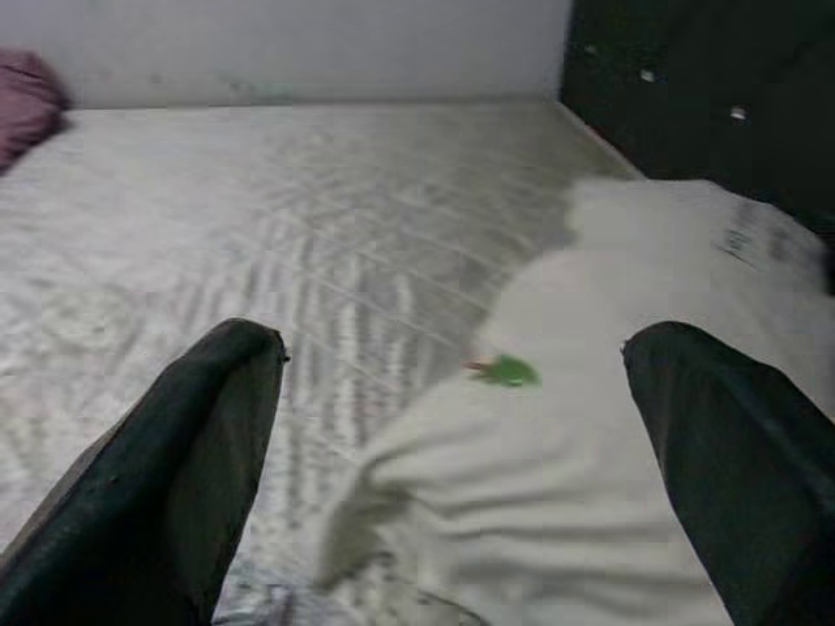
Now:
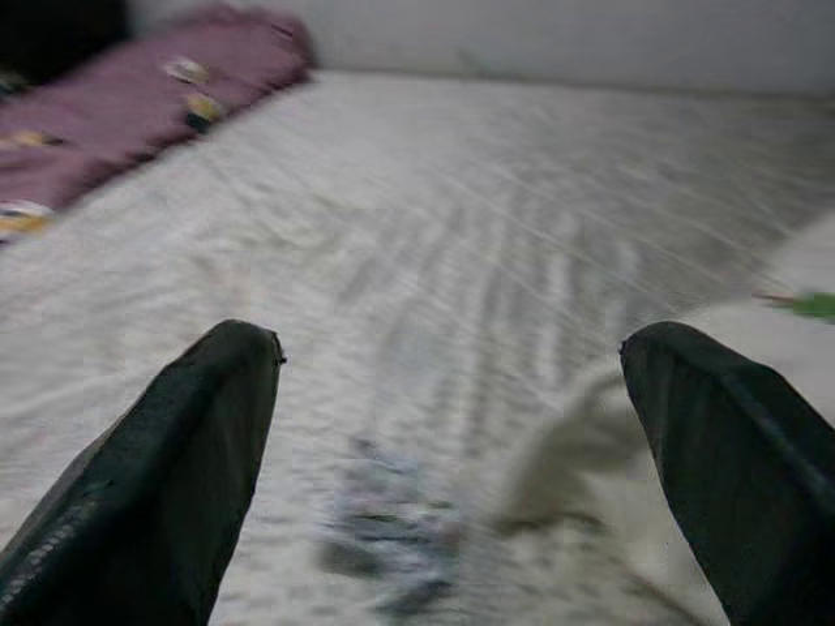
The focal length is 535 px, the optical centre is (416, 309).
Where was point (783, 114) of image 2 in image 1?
[519, 116]
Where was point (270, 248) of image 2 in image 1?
[66, 358]
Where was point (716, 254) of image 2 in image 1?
[474, 276]
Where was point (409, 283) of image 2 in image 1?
hidden
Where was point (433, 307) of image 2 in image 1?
hidden
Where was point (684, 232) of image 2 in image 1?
[448, 258]
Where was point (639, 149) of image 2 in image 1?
[409, 171]
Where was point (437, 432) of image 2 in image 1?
[262, 515]
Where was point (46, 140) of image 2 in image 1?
out of view
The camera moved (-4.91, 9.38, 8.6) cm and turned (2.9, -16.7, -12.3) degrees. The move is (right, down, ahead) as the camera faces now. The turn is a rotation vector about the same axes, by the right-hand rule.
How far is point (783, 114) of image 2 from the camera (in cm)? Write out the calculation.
In image 1: (519, 116)
Lens distortion: small
With the camera's turn undone = (519, 116) rotated by (-2.9, 16.7, 12.3) degrees = (733, 172)
Parallax in y = 172 - 114 = 58 px
Pixels from centre = 172 - 309 = -137 px
Depth = (focal length × move down - pixels from centre × move ahead) / parallax = (535 × 9.38 - (-137) × 8.6) / 58 = (5018.3 - (-1178.2)) / 58 = 6196.5 / 58 = 106.8 cm
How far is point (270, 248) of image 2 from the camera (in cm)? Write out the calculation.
In image 1: (66, 358)
Lens distortion: small
With the camera's turn undone = (66, 358) rotated by (-2.9, 16.7, 12.3) degrees = (252, 326)
Parallax in y = 326 - 248 = 78 px
Pixels from centre = 326 - 309 = 17 px
Depth = (focal length × move down - pixels from centre × move ahead) / parallax = (535 × 9.38 - 17 × 8.6) / 78 = (5018.3 - 146.2) / 78 = 4872.1 / 78 = 62.5 cm
